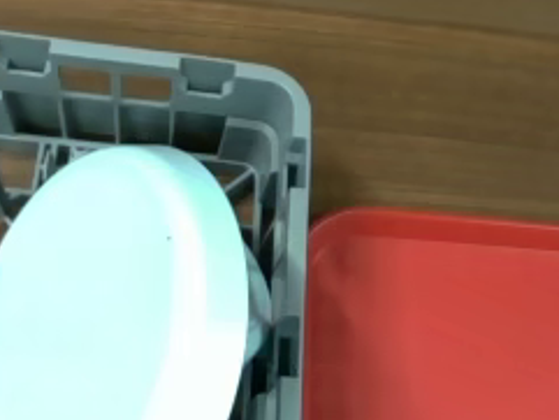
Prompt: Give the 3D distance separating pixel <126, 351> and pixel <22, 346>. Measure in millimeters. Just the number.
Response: 77

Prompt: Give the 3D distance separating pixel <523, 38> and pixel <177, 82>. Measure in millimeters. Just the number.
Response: 293

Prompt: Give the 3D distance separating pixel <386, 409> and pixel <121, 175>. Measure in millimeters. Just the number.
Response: 220

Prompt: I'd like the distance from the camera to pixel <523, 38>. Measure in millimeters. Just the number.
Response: 571

